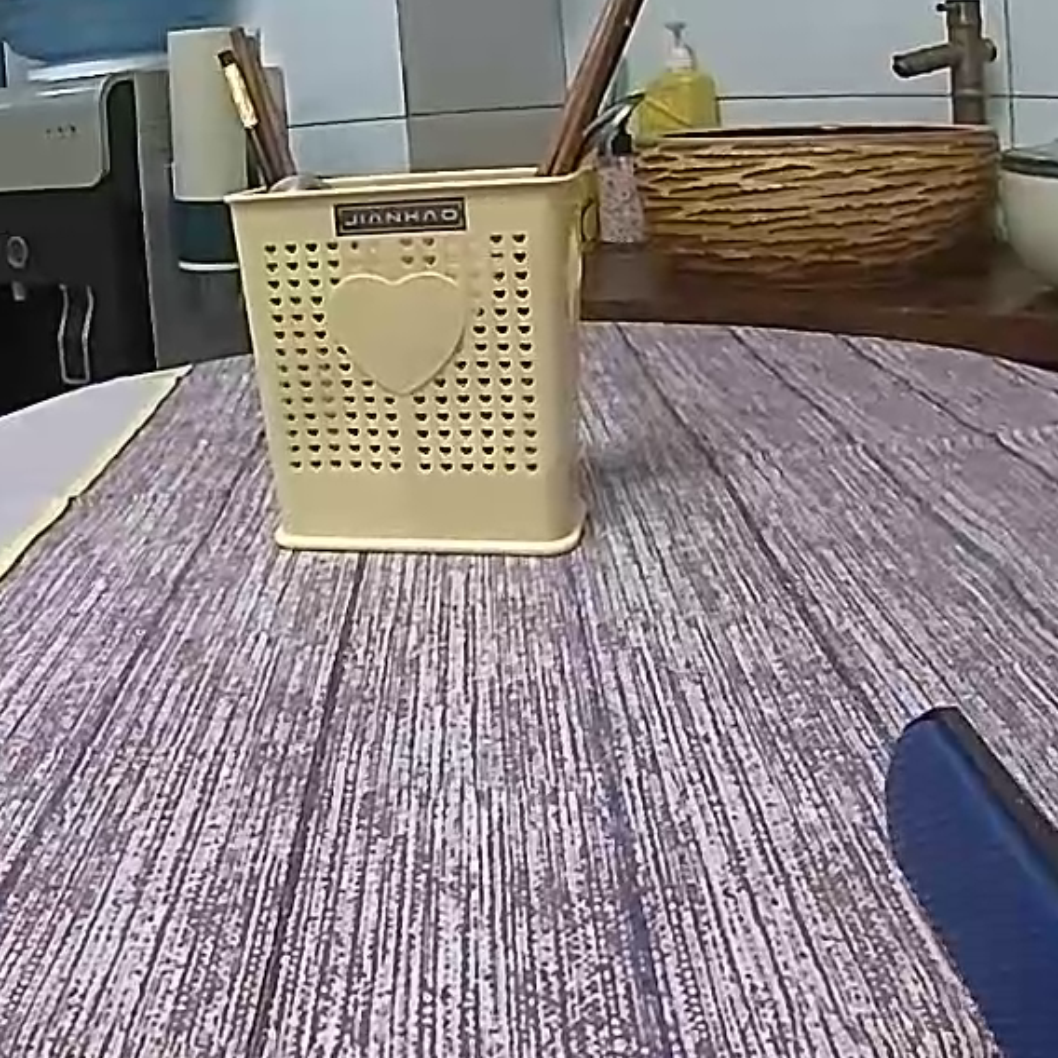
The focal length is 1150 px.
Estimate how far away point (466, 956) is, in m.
0.238
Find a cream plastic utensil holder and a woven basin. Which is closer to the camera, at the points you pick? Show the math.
Cream plastic utensil holder: at (408, 308), depth ≈ 45.7 cm
Woven basin: at (751, 198), depth ≈ 99.5 cm
Comparison: 45.7 < 99.5
Answer: cream plastic utensil holder
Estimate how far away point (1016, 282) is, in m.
0.969
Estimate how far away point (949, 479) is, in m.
0.510
